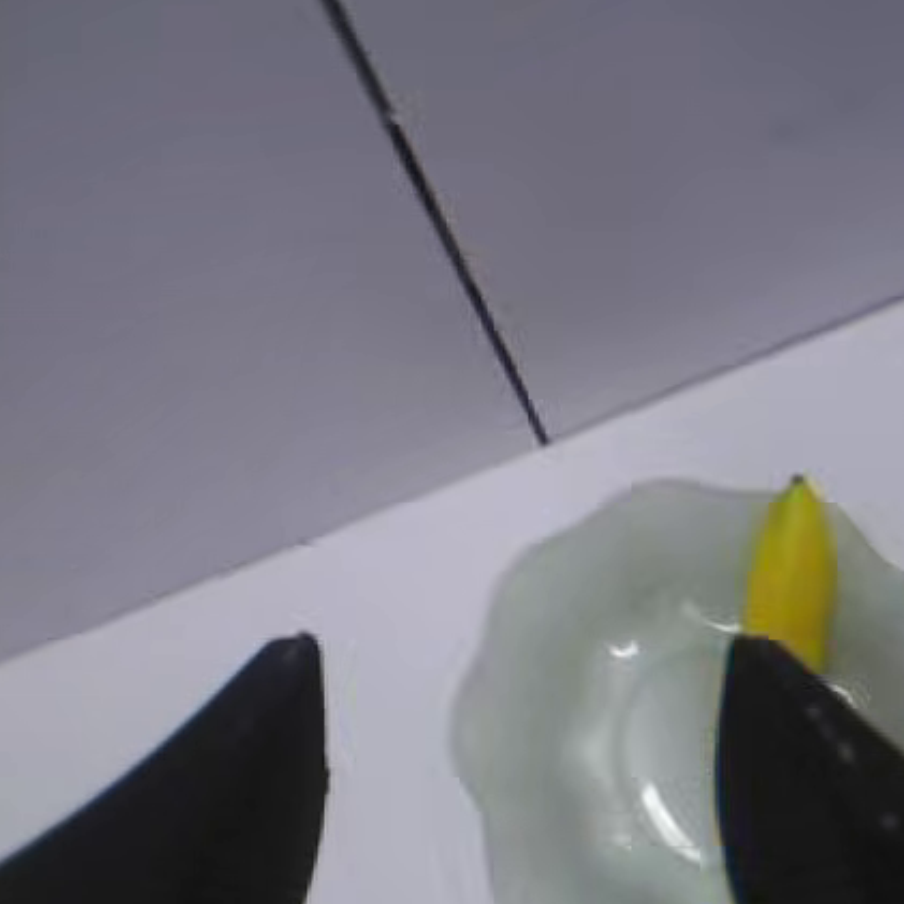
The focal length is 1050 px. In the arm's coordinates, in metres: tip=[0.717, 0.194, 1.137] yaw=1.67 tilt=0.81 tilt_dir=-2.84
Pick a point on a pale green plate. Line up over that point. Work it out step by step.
Pale green plate: at (548, 748)
Spot straight below the gripper: (681, 858)
Offset right in the picture ≈ -0.055 m
Offset up in the picture ≈ 0.045 m
Picture right, in the arm's axes = (cos(yaw), sin(yaw)) = (cos(1.67), sin(1.67)) = (-0.099, 0.995)
Picture up, in the arm's axes = (-sin(yaw), cos(yaw)) = (-0.995, -0.099)
Move = offset right * picture right + offset up * picture up = -0.055 * (-0.099, 0.995) + 0.045 * (-0.995, -0.099) = (-0.039, -0.059) m
Target = tip + move = (0.717, 0.194) + (-0.039, -0.059) = (0.678, 0.135) m
Length of the move = sqrt((-0.039)^2 + (-0.059)^2) = 0.071 m
Already lined up (within 0.02 m)? 0.071 >= 0.02, so no
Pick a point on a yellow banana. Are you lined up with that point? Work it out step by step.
Yellow banana: at (791, 580)
Spot straight below the gripper: (681, 858)
Offset right in the picture ≈ 0.052 m
Offset up in the picture ≈ 0.097 m
Picture right, in the arm's axes = (cos(yaw), sin(yaw)) = (cos(1.67), sin(1.67)) = (-0.099, 0.995)
Picture up, in the arm's axes = (-sin(yaw), cos(yaw)) = (-0.995, -0.099)
Move = offset right * picture right + offset up * picture up = 0.052 * (-0.099, 0.995) + 0.097 * (-0.995, -0.099) = (-0.102, 0.042) m
Target = tip + move = (0.717, 0.194) + (-0.102, 0.042) = (0.615, 0.236) m
Length of the move = sqrt((-0.102)^2 + 0.042^2) = 0.110 m
Lined up (within 0.02 m)? 0.110 >= 0.02, so no
